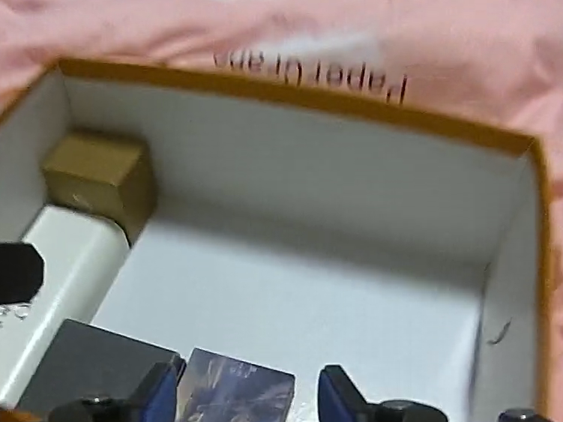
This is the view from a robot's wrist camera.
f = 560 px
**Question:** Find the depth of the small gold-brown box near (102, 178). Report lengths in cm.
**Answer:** About 33.7 centimeters

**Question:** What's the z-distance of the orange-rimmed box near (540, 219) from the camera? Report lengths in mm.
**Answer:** About 238 millimeters

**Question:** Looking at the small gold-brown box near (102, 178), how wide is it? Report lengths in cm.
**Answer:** About 8.0 centimeters

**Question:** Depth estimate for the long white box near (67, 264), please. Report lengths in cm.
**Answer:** About 33.2 centimeters

